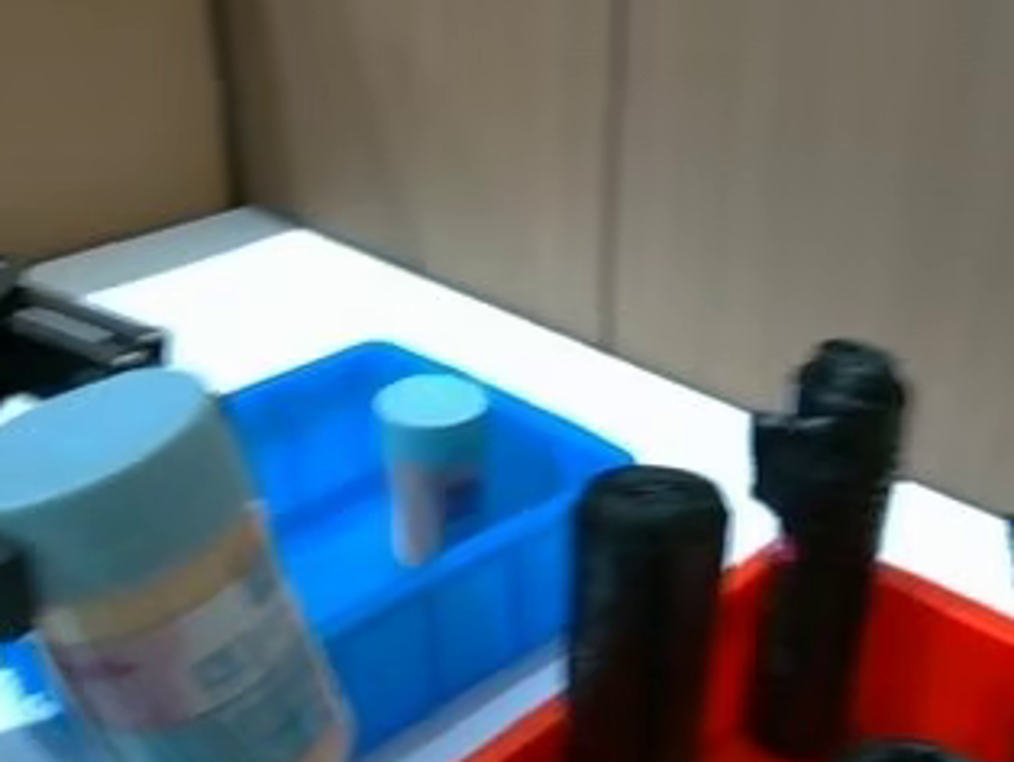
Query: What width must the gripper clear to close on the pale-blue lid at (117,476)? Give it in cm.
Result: Best guess: 4.0 cm.
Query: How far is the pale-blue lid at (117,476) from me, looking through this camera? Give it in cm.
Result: Depth: 20.6 cm.
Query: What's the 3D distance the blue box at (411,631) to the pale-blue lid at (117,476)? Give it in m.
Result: About 0.281 m.
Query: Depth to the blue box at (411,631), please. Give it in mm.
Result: Roughly 480 mm.
